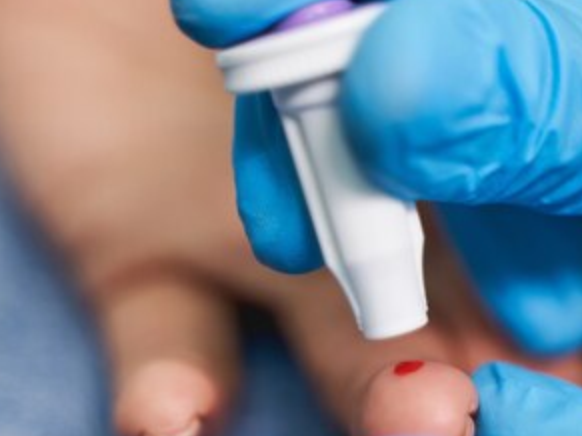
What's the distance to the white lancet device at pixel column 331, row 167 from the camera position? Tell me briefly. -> Depth: 19.7 cm.
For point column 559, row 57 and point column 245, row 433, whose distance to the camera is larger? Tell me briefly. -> Looks like point column 245, row 433.
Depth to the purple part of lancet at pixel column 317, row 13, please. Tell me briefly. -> Around 19.9 cm.
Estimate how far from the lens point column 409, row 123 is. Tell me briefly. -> Depth: 18.6 cm.
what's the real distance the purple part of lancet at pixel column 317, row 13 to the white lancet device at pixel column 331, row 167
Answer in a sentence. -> They're about 1.9 cm apart.
